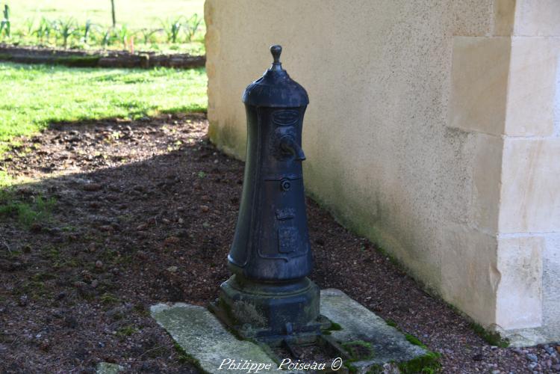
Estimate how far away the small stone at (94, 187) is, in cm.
593.8
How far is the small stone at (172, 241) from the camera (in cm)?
493.0
